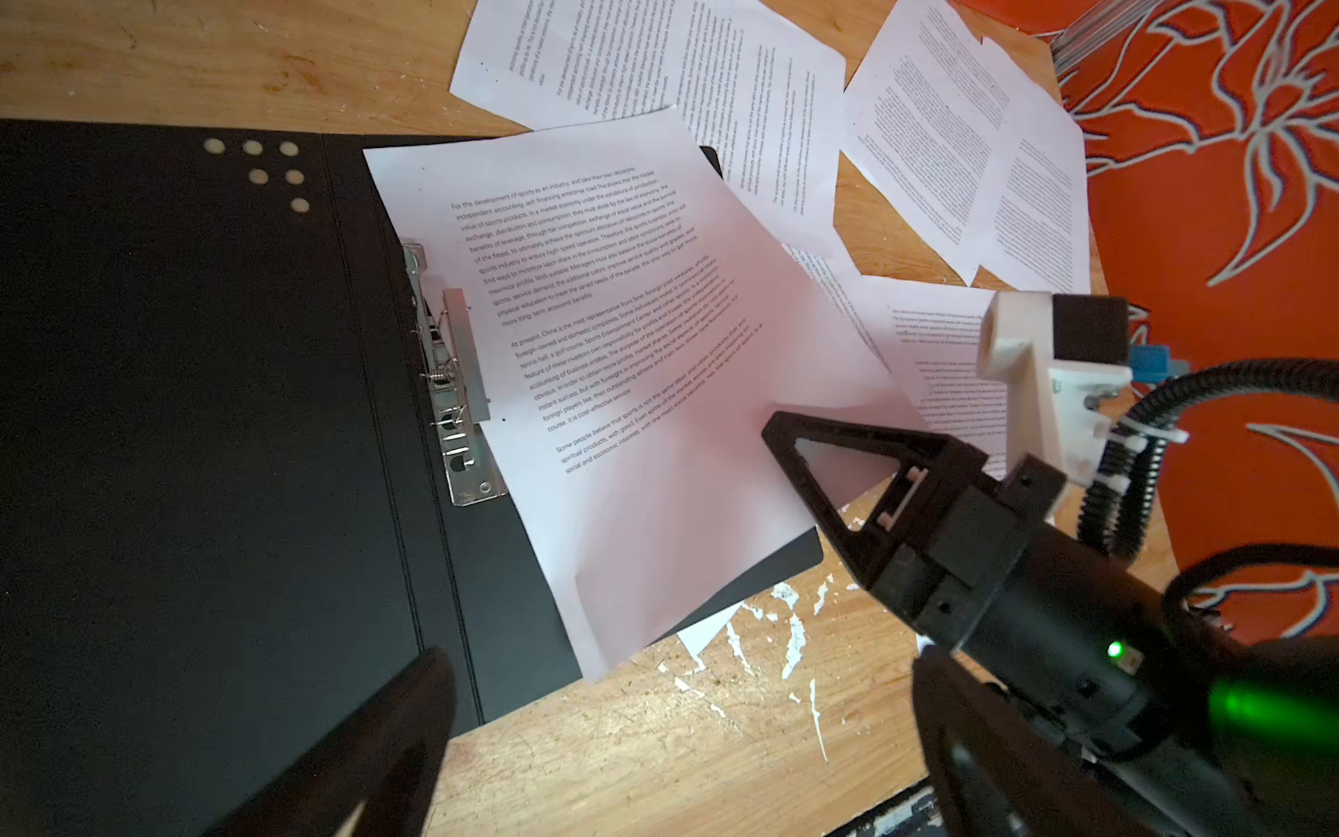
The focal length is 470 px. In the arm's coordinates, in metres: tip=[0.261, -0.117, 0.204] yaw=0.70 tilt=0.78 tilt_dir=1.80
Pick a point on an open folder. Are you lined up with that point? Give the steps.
Open folder: pixel (182, 434)
Spot straight below the gripper: (534, 572)
Offset right in the image ≈ -0.159 m
Offset up in the image ≈ 0.063 m
Image right, in the arm's axes = (cos(yaw), sin(yaw)) = (cos(0.70), sin(0.70)) = (0.765, 0.644)
Image up, in the arm's axes = (-sin(yaw), cos(yaw)) = (-0.644, 0.765)
Move = offset right × image right + offset up × image up = -0.159 × (0.765, 0.644) + 0.063 × (-0.644, 0.765) = (-0.162, -0.054) m
Target = tip + move = (0.261, -0.117) + (-0.162, -0.054) = (0.099, -0.171) m
Length of the move = √((-0.162)² + (-0.054)²) = 0.171 m
Lined up (within 0.02 m)? 0.171 ≥ 0.02, so no
